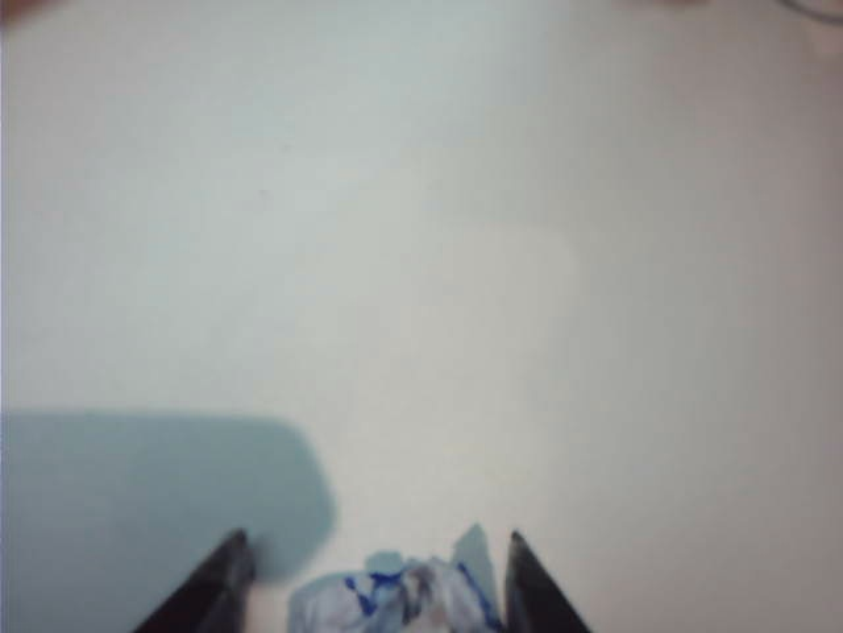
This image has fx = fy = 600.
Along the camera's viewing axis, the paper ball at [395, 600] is 11 cm out.
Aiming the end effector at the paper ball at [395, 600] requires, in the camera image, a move down.
